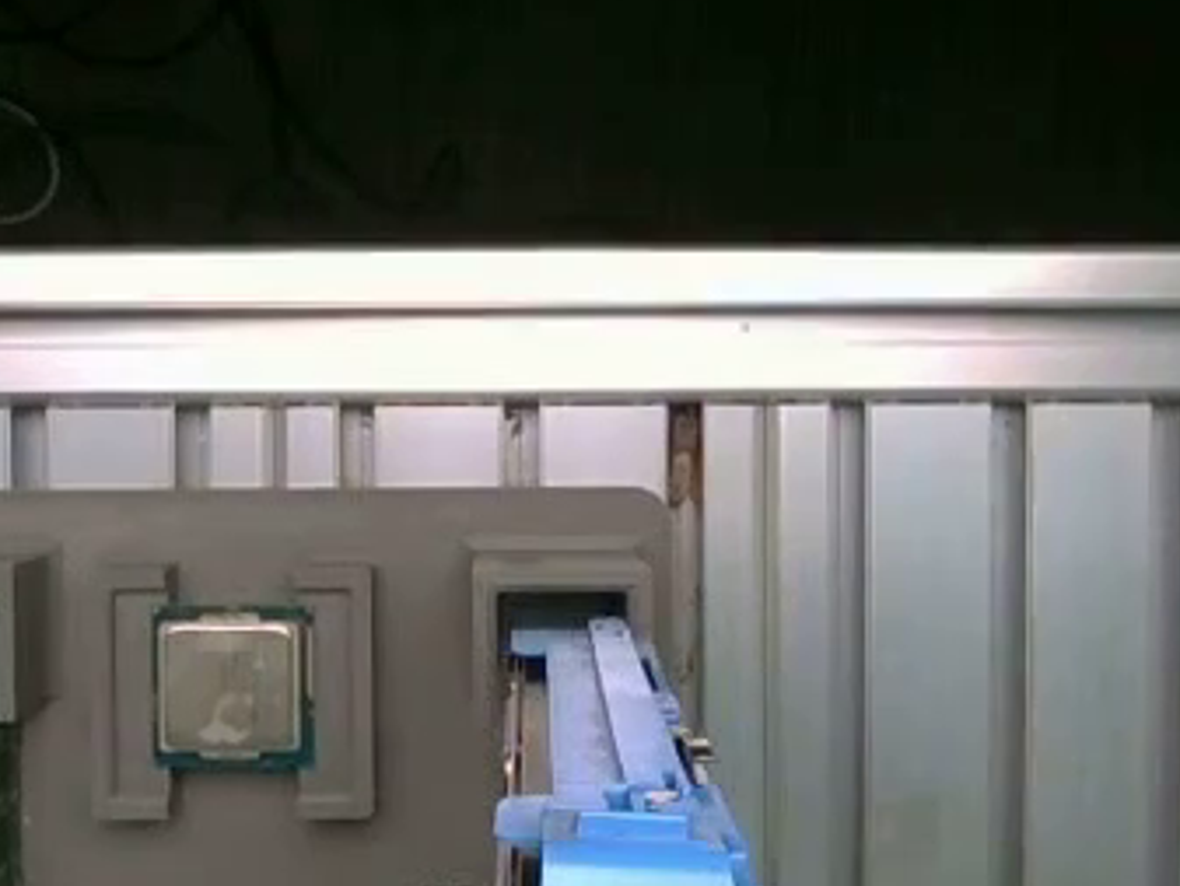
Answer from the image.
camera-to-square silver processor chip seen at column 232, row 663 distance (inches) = 12.4
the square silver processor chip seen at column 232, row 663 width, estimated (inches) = 1.3
